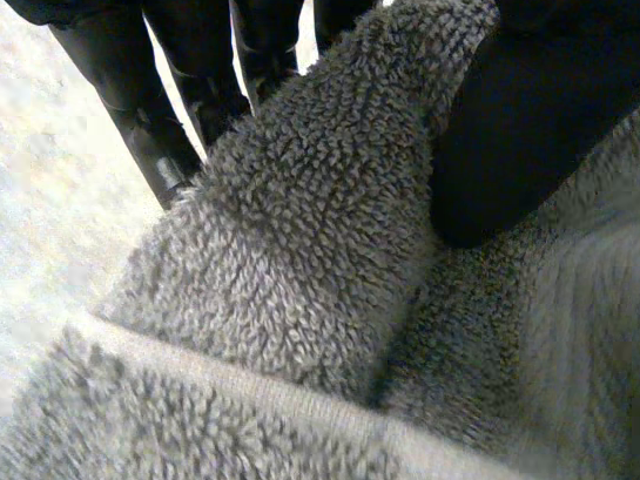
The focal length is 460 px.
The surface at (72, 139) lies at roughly 43.7 centimeters from the camera.
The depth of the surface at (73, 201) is 44.5 centimeters.
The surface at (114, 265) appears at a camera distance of 46.8 centimeters.
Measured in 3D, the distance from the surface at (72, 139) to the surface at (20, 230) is 9.7 centimeters.
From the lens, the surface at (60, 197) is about 44.0 centimeters away.
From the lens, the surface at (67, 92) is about 43.0 centimeters away.
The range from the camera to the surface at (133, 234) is 47.0 centimeters.
